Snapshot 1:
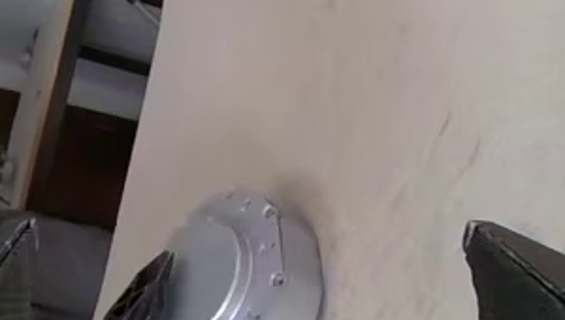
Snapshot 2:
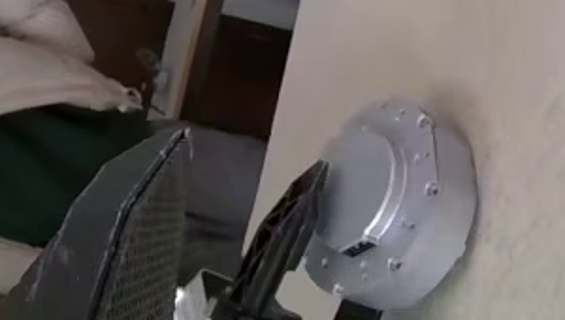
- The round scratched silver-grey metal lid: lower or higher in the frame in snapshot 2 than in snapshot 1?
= higher
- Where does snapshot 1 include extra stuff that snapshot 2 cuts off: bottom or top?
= top
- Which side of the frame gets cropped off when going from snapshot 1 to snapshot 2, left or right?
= right
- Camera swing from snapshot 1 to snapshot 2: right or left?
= left
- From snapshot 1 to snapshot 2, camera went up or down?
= down
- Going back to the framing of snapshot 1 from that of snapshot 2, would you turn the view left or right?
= right
